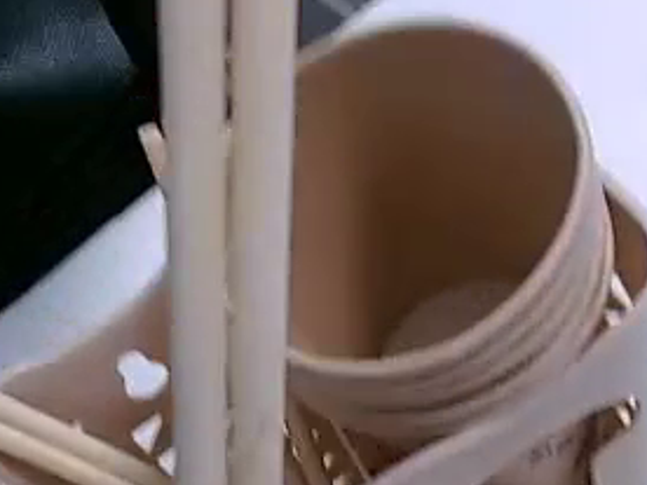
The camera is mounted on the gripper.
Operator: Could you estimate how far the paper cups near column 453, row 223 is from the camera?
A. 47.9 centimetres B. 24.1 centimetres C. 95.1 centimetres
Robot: B. 24.1 centimetres
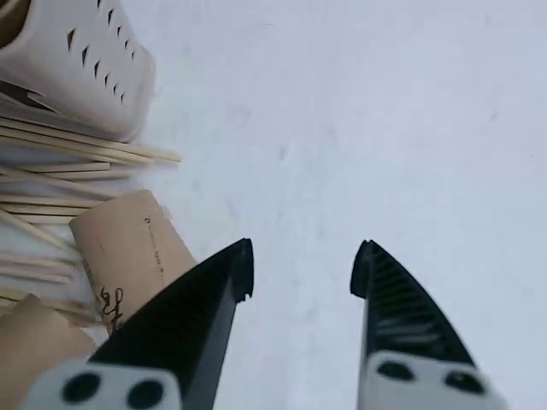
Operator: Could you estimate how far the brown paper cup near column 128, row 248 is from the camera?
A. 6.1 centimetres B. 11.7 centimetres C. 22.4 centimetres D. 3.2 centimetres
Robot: C. 22.4 centimetres
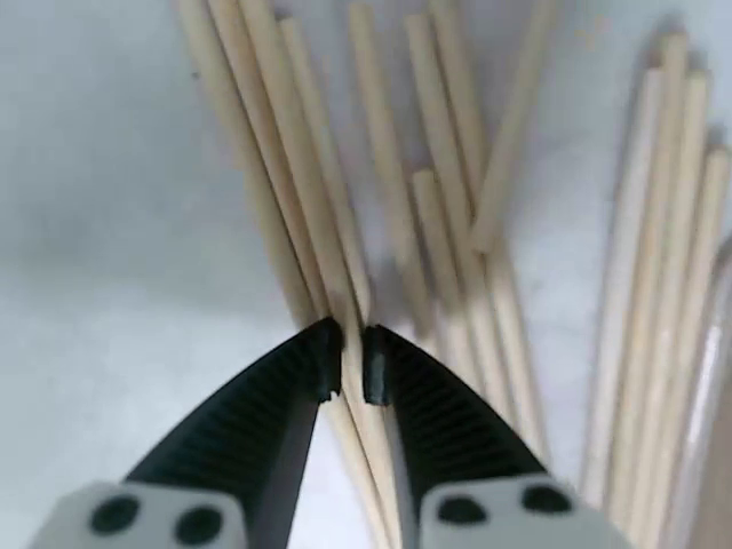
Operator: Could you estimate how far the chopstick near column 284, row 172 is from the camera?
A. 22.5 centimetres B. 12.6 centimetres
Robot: B. 12.6 centimetres
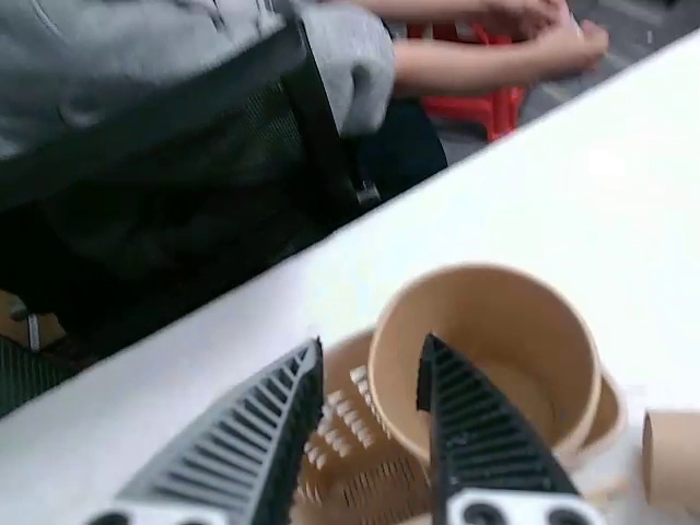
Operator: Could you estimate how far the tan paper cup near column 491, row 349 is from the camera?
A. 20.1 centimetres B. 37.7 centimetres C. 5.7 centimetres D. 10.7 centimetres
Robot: A. 20.1 centimetres
